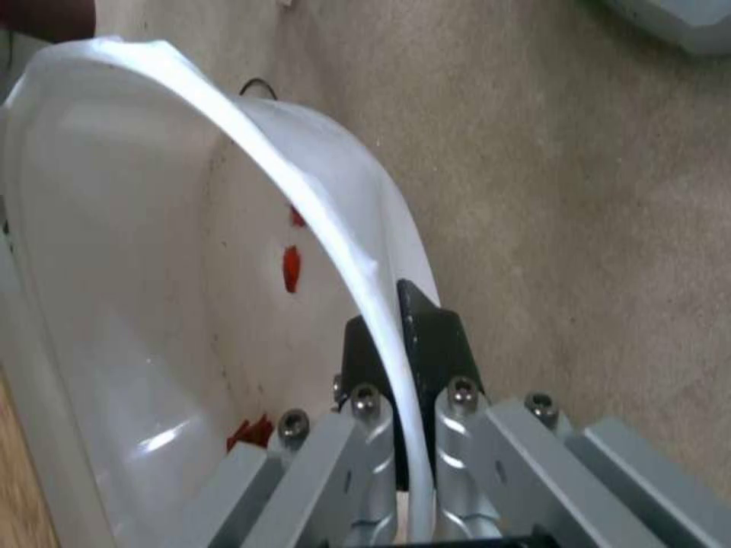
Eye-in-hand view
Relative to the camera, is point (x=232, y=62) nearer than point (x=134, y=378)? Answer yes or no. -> no
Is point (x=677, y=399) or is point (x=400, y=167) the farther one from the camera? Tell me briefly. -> When point (x=677, y=399) and point (x=400, y=167) are compared by camera distance, the farther is point (x=400, y=167).
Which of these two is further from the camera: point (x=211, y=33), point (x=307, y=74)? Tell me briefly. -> Between point (x=211, y=33) and point (x=307, y=74), the greater distance from the camera belongs to point (x=211, y=33).
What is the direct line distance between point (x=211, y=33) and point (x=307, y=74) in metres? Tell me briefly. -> The 3D distance between point (x=211, y=33) and point (x=307, y=74) comes to 0.359 m.
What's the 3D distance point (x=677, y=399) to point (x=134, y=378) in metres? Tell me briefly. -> The Euclidean distance from point (x=677, y=399) to point (x=134, y=378) measures 0.699 m.
